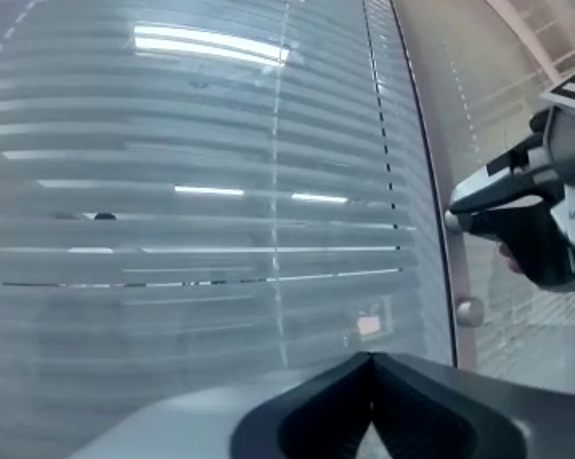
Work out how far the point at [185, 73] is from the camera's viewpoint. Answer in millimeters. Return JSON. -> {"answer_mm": 168}
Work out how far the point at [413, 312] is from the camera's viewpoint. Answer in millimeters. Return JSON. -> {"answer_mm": 173}
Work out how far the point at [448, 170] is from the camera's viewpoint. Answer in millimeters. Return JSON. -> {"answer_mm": 221}
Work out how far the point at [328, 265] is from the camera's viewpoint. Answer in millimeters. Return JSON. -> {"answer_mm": 165}
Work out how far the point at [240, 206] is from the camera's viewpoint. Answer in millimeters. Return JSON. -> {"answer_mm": 159}
